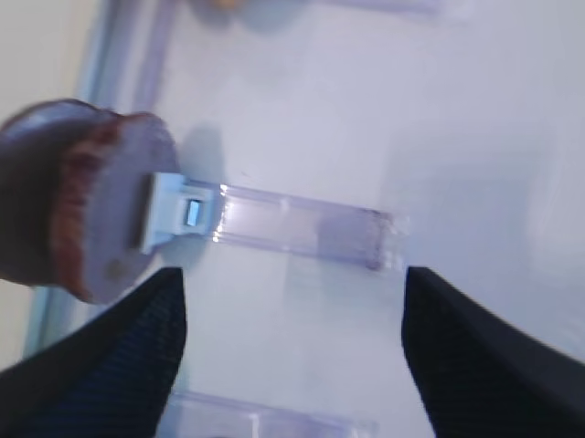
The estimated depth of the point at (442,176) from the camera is 0.25 m.
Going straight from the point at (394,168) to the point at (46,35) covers 0.22 m.
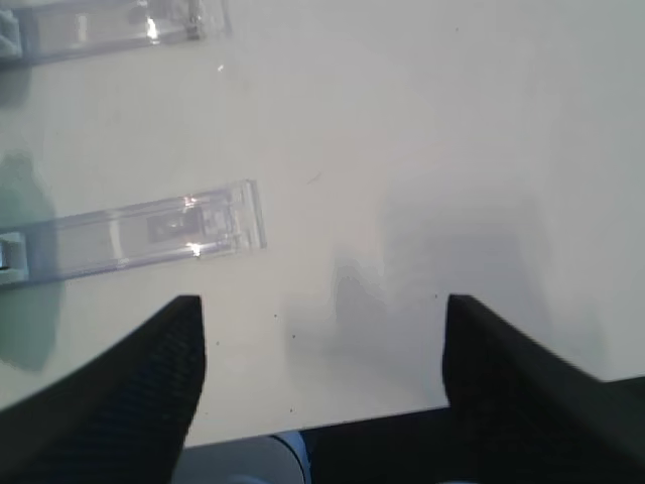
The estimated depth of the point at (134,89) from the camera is 0.29 m.
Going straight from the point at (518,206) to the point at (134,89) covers 0.23 m.
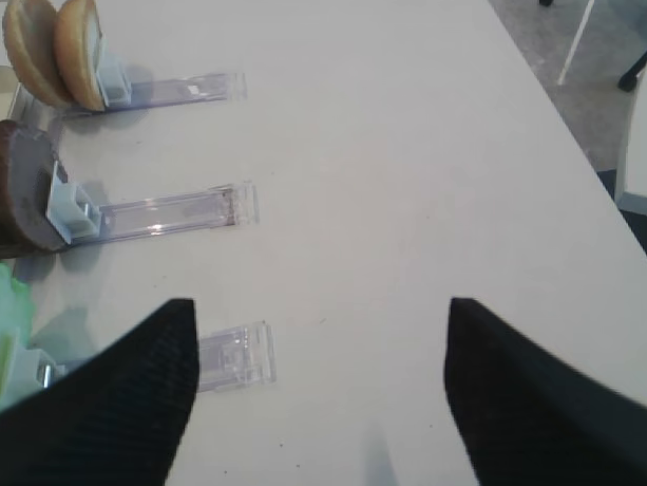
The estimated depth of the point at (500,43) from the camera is 0.52 m.
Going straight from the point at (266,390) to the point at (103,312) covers 0.13 m.
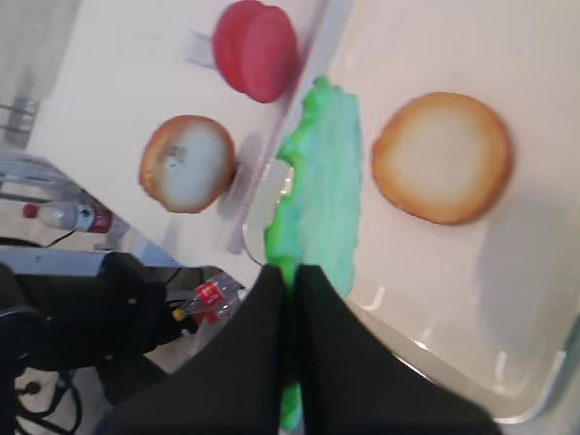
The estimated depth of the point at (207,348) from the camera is 0.08 m.
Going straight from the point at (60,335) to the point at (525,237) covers 0.42 m.
